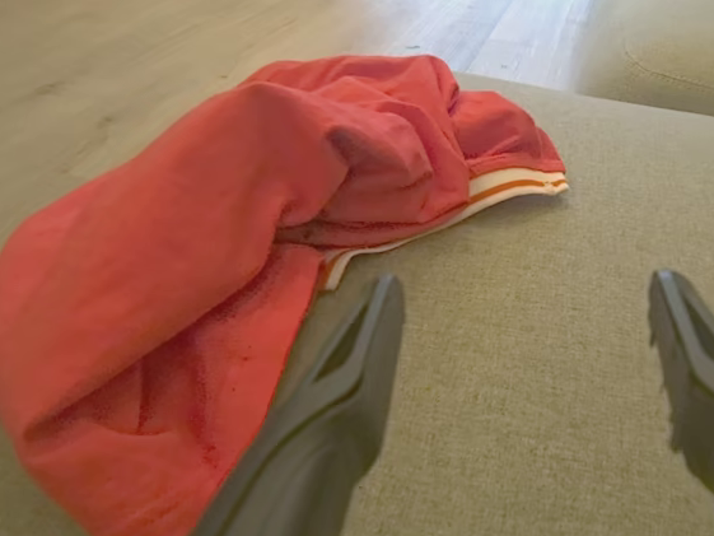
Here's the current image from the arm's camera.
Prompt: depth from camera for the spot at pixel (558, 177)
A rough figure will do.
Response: The spot at pixel (558, 177) has a depth from the camera of 12 in.

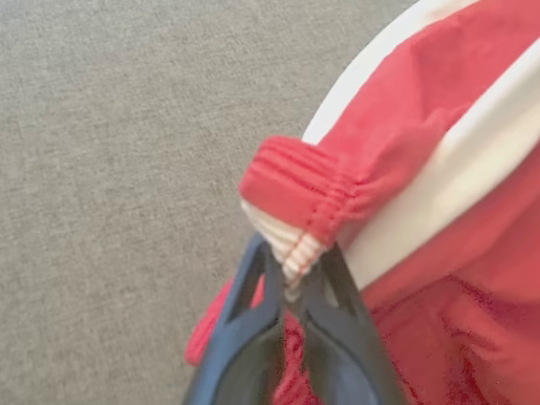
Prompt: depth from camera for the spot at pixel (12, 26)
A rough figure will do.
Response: The spot at pixel (12, 26) has a depth from the camera of 9 in.

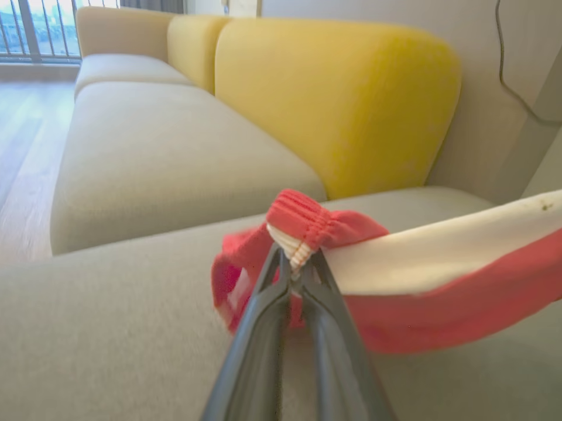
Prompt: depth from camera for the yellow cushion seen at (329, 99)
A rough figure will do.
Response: The yellow cushion seen at (329, 99) has a depth from the camera of 29 in.

